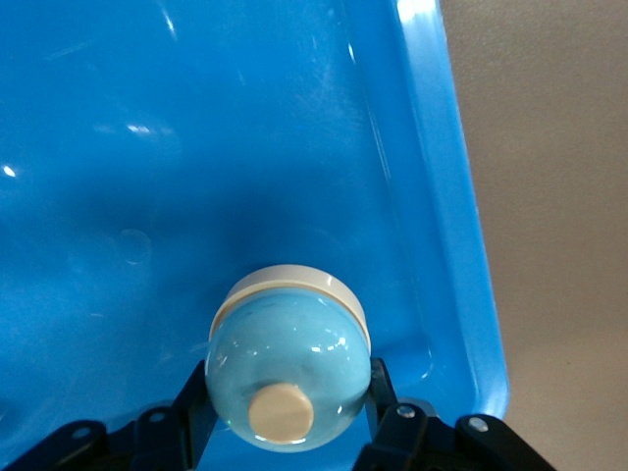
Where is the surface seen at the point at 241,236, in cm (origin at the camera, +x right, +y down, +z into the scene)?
(-3.2, 0.0, 16.6)

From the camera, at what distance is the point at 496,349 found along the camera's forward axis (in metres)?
0.15

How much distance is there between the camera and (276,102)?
0.483 feet

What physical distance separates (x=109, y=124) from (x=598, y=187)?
20.7cm

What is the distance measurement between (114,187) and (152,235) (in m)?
0.03

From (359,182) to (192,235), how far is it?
2.97 inches

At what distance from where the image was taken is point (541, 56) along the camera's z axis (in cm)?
14.6

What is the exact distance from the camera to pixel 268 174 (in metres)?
0.16

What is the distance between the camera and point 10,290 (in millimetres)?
173

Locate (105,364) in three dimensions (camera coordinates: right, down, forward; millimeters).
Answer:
(-104, 63, 186)

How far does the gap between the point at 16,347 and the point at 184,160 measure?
0.13m

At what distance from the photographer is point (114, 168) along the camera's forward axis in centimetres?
15.6

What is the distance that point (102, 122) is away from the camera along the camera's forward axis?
0.15m

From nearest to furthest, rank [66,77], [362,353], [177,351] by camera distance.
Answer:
[362,353] < [66,77] < [177,351]

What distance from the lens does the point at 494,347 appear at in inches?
6.05

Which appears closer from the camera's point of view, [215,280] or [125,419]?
[215,280]

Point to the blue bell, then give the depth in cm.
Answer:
(288, 369), 11.3 cm

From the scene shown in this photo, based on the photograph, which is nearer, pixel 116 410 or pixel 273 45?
pixel 273 45
